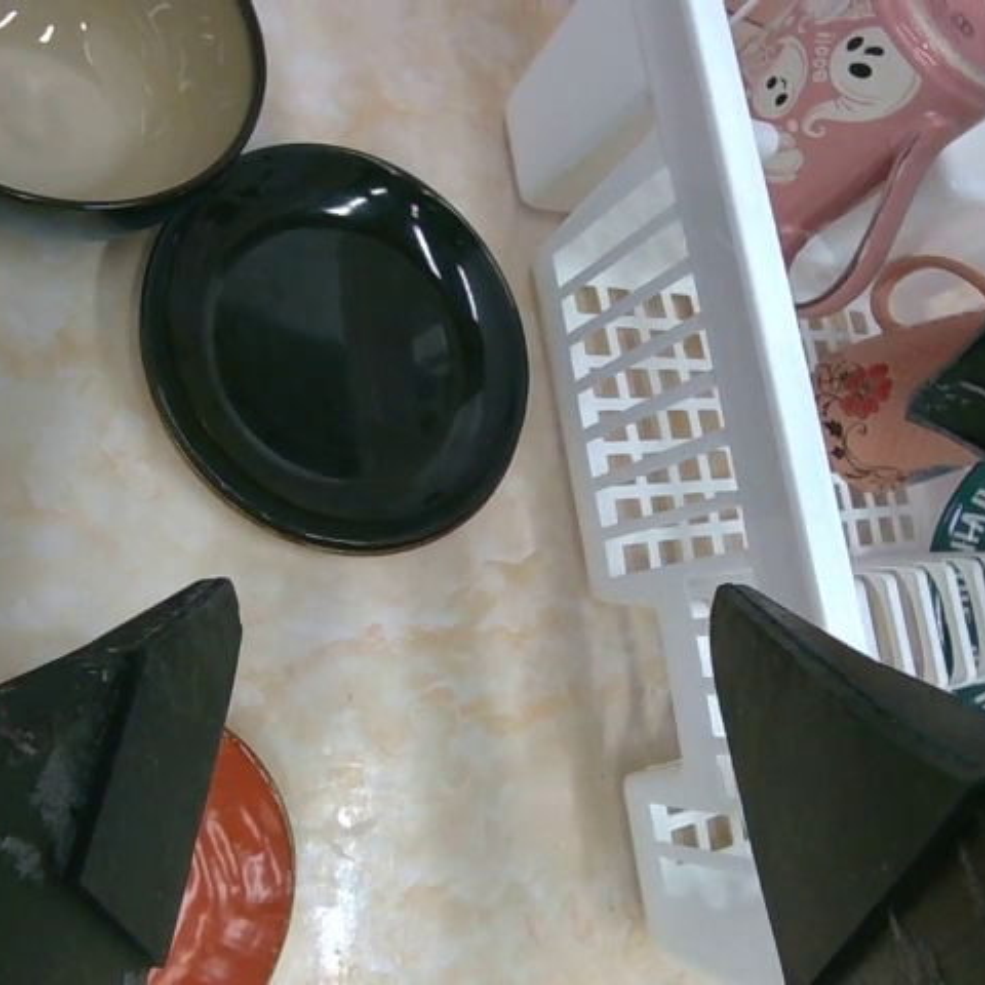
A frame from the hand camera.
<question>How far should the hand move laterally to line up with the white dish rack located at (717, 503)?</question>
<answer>8.3 centimeters right.</answer>
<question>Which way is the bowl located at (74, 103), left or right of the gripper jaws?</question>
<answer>Left.</answer>
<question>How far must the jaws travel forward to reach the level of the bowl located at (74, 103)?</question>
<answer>~22.1 centimeters.</answer>
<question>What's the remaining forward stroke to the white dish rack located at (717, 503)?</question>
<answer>~10.7 centimeters.</answer>
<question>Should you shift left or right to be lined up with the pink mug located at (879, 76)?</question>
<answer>Right.</answer>
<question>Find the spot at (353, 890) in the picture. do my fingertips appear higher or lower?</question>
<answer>Higher.</answer>
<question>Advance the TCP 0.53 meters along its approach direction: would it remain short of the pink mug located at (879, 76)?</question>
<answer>No.</answer>
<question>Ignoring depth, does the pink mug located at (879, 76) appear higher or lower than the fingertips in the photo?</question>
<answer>Higher.</answer>
